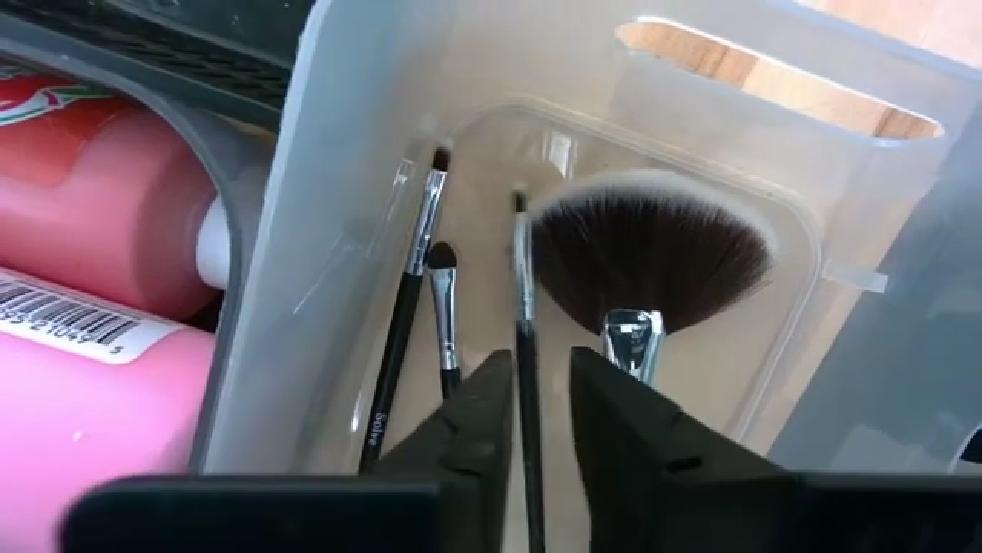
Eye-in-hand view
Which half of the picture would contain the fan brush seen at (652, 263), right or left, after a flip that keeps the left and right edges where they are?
right

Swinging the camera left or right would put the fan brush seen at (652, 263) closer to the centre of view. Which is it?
right

